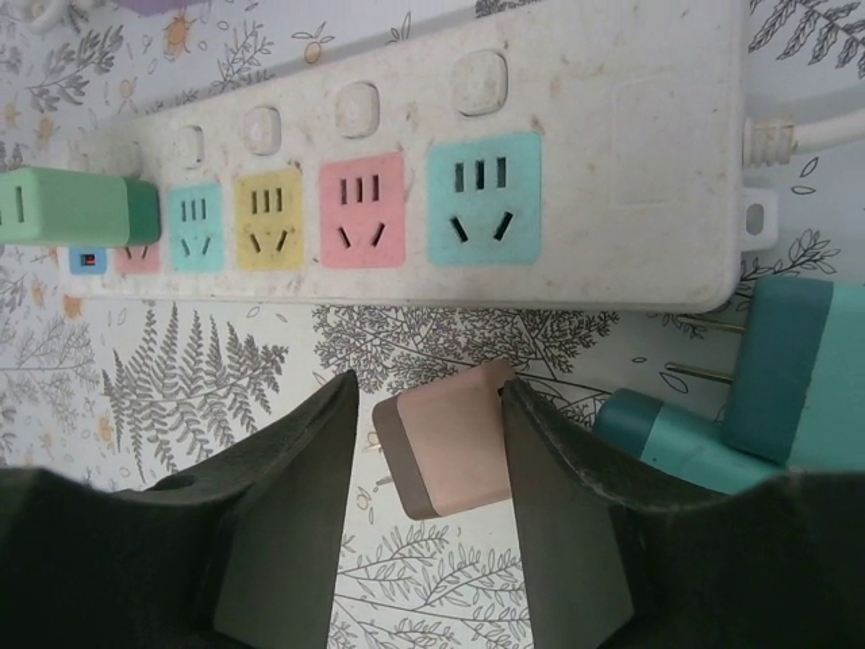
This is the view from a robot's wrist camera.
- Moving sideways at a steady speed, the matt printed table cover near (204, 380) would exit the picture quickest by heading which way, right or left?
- left
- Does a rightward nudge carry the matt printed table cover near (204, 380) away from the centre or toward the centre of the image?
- toward the centre
